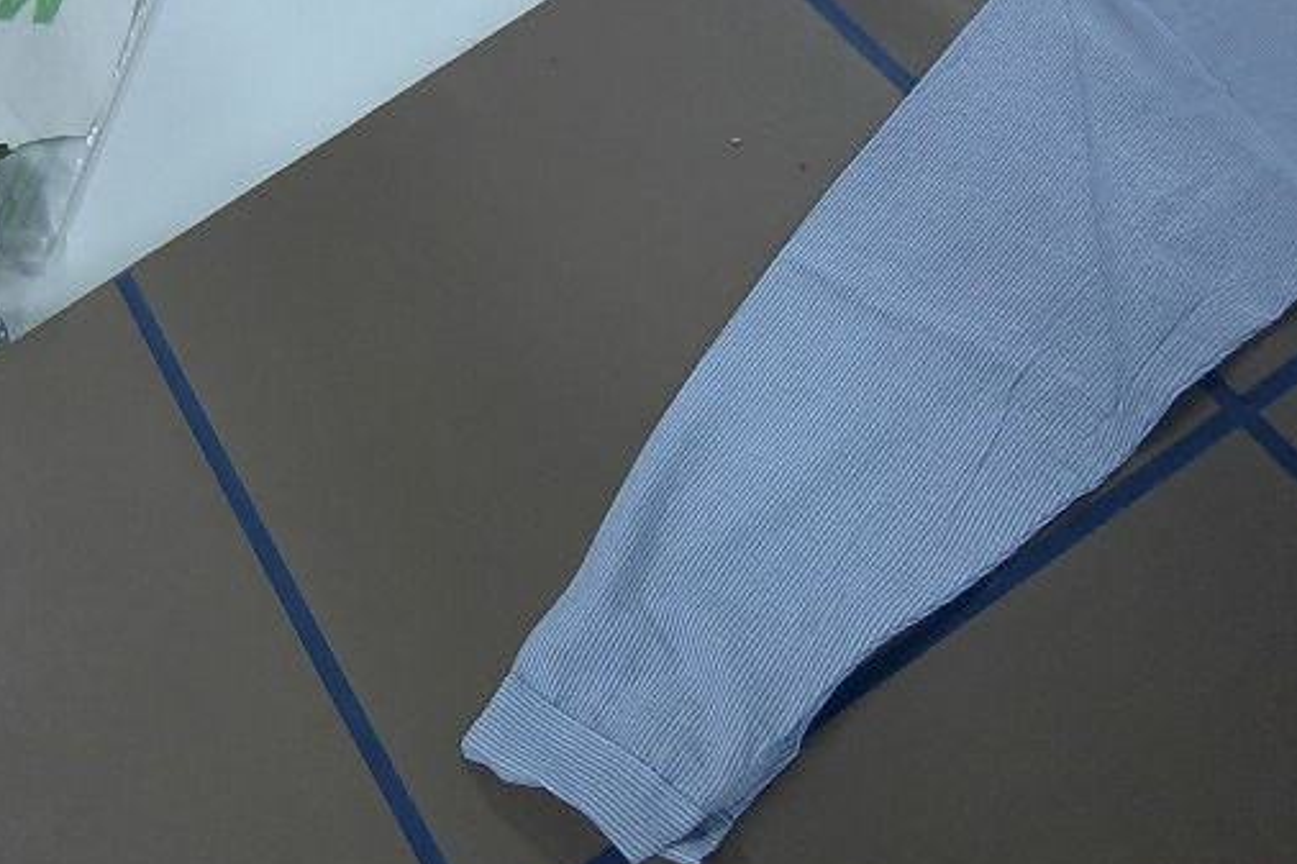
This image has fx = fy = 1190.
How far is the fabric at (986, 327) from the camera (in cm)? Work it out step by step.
Actual size ≈ 18.8 cm
Edge pixels: (841, 178), (1118, 463)
Size in pixels = sqrt((1118 - 841)^2 + (463 - 178)^2) = 397 px
Distance = focal length * actual size / size in pixels = 1190 * 18.8 / 397 = 56.4 cm
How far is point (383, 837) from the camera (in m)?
0.518
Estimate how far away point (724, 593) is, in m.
0.528
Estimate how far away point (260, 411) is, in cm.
61.2
